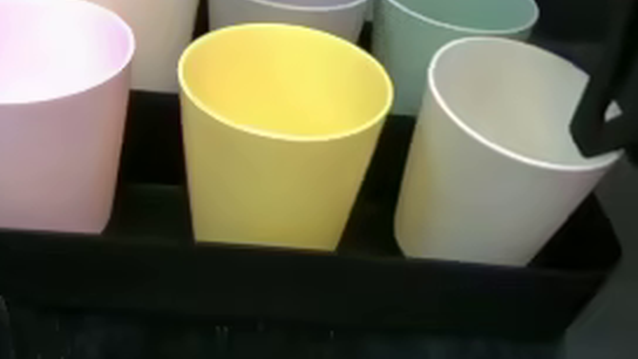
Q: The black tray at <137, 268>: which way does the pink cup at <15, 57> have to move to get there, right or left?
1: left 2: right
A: 2
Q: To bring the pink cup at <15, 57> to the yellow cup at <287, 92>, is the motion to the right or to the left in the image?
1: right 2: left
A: 1
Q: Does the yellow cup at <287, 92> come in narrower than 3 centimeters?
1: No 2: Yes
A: 1
